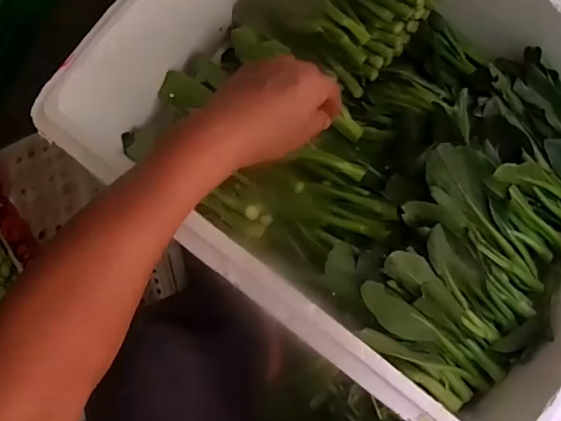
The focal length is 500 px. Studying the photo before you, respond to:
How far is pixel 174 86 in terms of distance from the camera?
0.58 m

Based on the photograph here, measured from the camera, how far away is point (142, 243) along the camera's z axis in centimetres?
30.7

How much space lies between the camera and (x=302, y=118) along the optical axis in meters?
0.38

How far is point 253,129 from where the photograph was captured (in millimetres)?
359

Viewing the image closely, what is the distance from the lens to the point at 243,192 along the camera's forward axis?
0.55m

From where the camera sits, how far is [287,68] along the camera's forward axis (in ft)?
1.23

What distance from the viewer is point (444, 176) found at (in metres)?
0.47

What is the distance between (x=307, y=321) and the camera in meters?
0.38

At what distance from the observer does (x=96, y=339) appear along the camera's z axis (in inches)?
11.11
